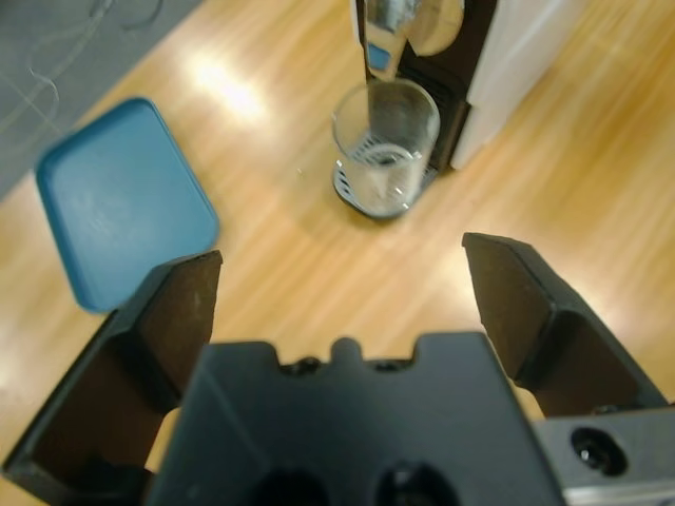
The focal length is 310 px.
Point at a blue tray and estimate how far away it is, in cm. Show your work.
Pixel: (116, 200)
Edge pixels: (56, 242), (188, 165)
Apparent size = √((188 - 56)² + (242 - 165)²) = 153 px
True size ≈ 17.0 cm
Depth = focal length × true size / apparent size = 310 × 17.0 / 153 = 34.4 cm
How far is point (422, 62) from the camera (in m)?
0.20
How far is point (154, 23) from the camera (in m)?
1.45
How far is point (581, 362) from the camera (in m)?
0.07
